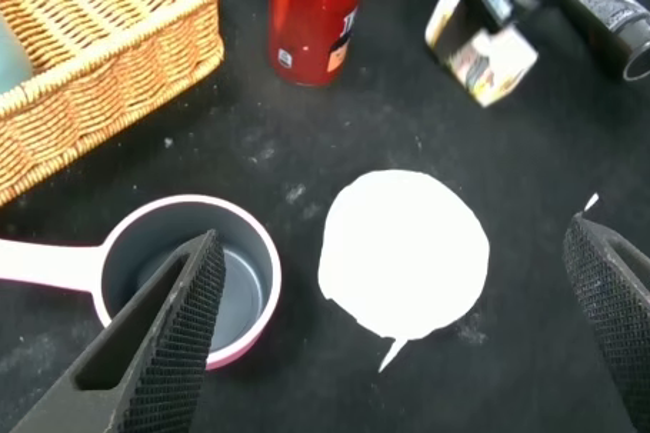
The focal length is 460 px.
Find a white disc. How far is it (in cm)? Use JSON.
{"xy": [406, 257], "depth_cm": 27.6}
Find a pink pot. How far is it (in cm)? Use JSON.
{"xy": [243, 297], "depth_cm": 27.8}
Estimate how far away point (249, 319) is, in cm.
27.4
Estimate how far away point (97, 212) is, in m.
0.28
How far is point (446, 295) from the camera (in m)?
0.27
